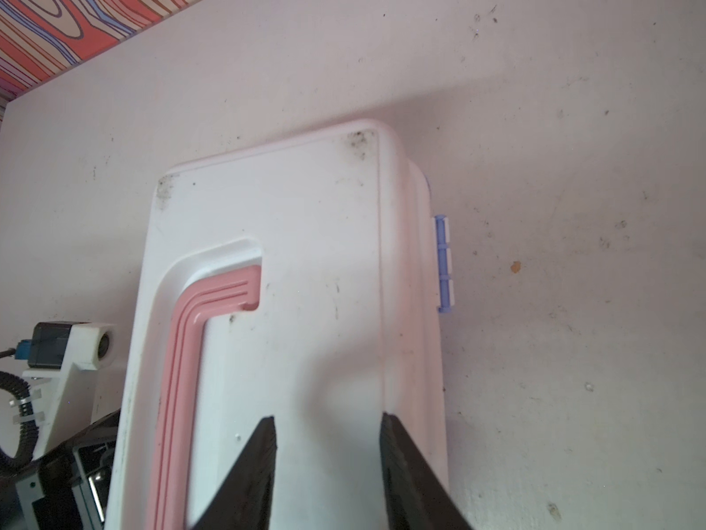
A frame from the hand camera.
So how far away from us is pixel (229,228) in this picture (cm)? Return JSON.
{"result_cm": 13.6}
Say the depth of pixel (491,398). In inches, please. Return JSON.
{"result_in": 8.2}
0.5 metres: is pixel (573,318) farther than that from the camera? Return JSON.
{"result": false}
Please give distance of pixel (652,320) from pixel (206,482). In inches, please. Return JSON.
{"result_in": 10.1}
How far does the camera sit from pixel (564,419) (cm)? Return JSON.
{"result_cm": 19.6}
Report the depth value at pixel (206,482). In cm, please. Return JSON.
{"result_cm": 12.2}
